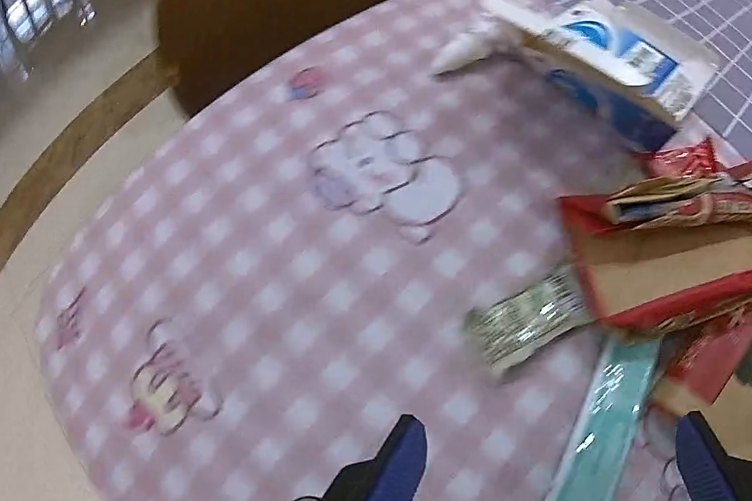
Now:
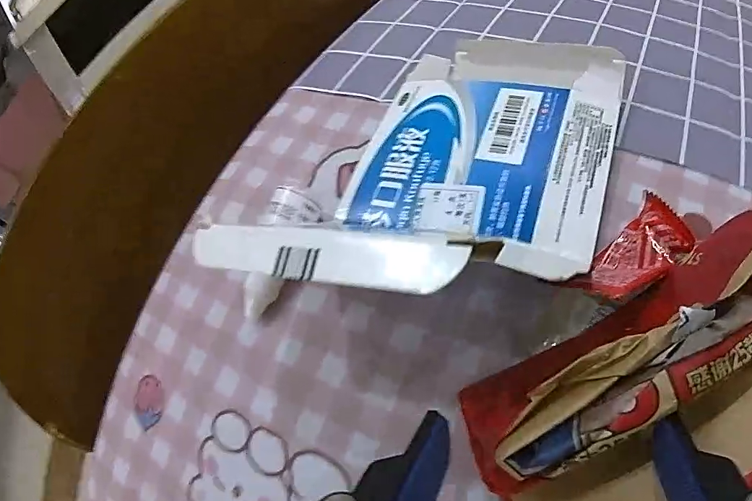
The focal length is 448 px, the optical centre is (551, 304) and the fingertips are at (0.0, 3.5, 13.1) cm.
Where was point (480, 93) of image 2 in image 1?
[625, 36]
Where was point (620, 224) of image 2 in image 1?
[678, 145]
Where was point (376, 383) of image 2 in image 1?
[507, 143]
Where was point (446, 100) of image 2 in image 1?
[603, 28]
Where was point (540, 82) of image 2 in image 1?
[663, 50]
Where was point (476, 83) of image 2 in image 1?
[625, 29]
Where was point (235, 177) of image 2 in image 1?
out of view
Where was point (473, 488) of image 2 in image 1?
[543, 224]
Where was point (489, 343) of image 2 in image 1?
[584, 158]
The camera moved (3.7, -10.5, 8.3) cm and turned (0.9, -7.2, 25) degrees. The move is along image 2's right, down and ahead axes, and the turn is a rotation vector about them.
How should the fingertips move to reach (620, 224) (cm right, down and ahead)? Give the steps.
In image 1: (678, 145)
Lens distortion: too large to triangulate
Estimated depth ≈ 19.4 cm
Right of the camera = (x - centre x) * depth / focal length = (620 - 551) * 19.4 / 448 = 3.0 cm
Down from the camera = (y - centre y) * depth / focal length = (224 - 304) * 19.4 / 448 = -3.5 cm
From the fingertips = (right, down, depth) - fingertips = (3.0, -3.5, 19.4) - (0.0, 3.5, 13.1) = (3.0, -7.0, 6.3) cm
Between the fingers? no
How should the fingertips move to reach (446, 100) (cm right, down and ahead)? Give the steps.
In image 1: (603, 28)
Lens distortion: too large to triangulate
Estimated depth ≈ 20.6 cm
Right of the camera ≈ -5.3 cm
Down from the camera ≈ -10.4 cm
From the fingertips = (right, down, depth) - fingertips = (-5.3, -10.4, 20.6) - (0.0, 3.5, 13.1) = (-5.3, -13.9, 7.5) cm
Between the fingers? no
